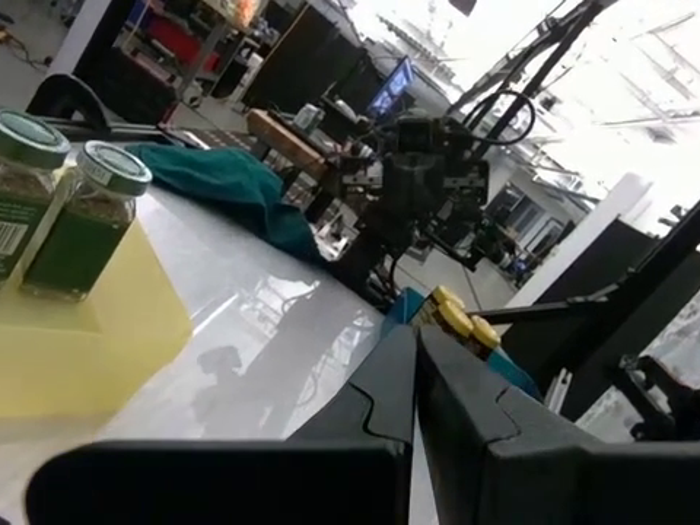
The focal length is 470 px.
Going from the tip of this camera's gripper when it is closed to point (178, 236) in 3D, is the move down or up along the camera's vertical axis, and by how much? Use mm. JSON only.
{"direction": "up", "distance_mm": 49}

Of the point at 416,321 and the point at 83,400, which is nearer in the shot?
the point at 83,400

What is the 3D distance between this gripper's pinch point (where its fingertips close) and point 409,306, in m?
0.598

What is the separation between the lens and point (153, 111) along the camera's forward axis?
3.414 metres

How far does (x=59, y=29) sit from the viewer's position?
160.44 inches

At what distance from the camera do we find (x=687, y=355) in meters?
2.984

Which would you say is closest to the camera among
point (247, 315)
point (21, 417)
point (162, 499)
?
point (162, 499)

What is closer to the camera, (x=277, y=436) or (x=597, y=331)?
(x=277, y=436)

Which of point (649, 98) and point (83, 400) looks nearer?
point (83, 400)

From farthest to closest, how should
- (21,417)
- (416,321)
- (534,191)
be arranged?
(534,191)
(416,321)
(21,417)

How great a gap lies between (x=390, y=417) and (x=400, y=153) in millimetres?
543

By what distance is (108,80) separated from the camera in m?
3.357

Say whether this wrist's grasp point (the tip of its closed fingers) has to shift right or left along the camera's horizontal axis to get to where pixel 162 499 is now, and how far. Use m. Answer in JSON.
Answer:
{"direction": "left", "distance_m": 0.030}

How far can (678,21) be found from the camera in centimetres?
343.0

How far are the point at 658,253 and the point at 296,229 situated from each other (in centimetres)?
55.2

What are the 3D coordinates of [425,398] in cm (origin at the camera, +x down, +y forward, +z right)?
(2.5, 8.7, 1.4)

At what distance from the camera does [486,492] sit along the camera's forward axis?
2.32 inches

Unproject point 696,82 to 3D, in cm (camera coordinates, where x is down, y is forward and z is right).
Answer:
(-148.7, 372.0, 285.7)

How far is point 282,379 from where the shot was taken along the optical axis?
0.448 meters

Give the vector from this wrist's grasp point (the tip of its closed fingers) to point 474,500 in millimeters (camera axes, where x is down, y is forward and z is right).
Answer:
(13, -45, 1)

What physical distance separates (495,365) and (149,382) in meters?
0.555

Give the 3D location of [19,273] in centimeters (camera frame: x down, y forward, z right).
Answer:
(0.8, 33.1, -22.5)

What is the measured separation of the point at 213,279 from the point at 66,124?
10.59 inches

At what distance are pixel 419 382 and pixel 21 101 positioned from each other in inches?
130.36

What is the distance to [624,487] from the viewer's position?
34mm

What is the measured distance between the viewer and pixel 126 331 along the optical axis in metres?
0.337

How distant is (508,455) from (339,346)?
53.0 centimetres
